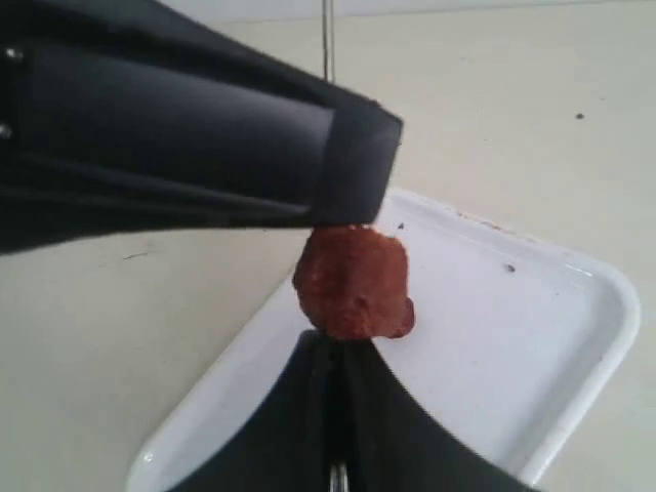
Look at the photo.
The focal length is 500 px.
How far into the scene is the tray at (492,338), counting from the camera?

250 millimeters

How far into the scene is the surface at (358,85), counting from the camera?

465 millimeters

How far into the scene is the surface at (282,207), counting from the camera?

80 millimeters

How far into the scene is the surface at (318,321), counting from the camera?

107 millimeters

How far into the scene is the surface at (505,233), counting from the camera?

278 millimeters

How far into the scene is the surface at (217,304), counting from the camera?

380 millimeters

